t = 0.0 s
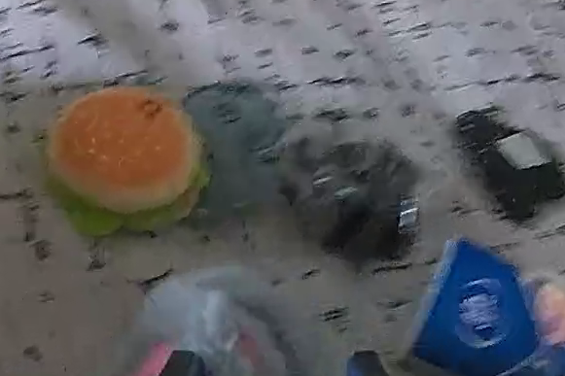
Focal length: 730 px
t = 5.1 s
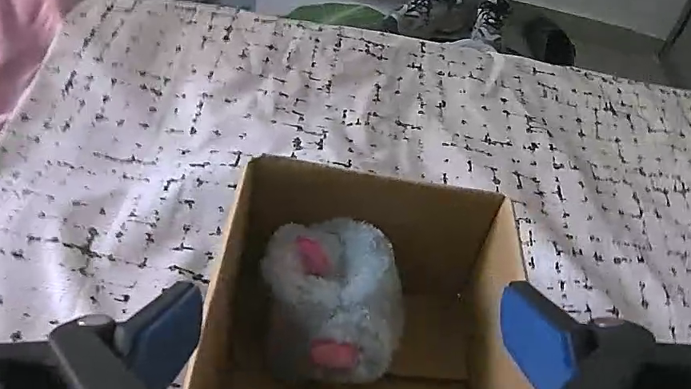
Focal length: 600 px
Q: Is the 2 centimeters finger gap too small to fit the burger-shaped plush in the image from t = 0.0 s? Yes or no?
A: yes
